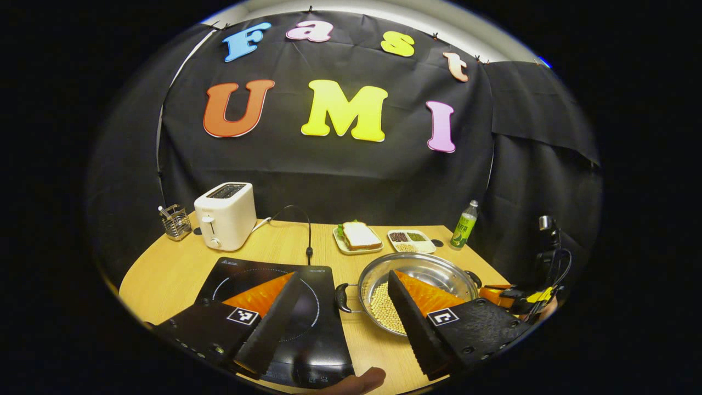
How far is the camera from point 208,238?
36.4cm

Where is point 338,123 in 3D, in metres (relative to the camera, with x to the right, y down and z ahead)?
(-0.043, -0.351, 0.642)

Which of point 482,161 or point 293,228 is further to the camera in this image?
point 482,161

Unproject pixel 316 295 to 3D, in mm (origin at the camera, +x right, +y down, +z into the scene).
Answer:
(-61, 203, 277)

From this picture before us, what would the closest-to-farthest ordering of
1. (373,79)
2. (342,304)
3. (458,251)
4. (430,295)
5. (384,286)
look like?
(430,295) → (342,304) → (384,286) → (458,251) → (373,79)

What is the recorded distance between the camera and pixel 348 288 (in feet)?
1.143

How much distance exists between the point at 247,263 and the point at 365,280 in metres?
0.268

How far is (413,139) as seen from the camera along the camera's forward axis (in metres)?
0.693

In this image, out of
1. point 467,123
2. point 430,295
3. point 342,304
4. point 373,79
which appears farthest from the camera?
point 467,123

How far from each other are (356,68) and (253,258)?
90.7 centimetres

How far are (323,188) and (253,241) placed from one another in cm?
36.9

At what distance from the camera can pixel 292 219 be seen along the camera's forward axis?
0.741 metres

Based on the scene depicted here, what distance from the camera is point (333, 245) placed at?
21.02 inches

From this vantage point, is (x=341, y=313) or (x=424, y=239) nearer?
(x=341, y=313)

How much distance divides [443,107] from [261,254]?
99.7 centimetres

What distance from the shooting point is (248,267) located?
0.317 m

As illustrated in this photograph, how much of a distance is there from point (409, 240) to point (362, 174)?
0.352 m

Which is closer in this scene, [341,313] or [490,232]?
[341,313]

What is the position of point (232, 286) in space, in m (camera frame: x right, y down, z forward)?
(-0.231, 0.194, 0.250)

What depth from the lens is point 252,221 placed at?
0.546 meters

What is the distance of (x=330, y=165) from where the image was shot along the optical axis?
2.258ft

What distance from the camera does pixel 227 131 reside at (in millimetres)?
550

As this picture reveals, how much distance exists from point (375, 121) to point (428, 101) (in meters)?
0.302
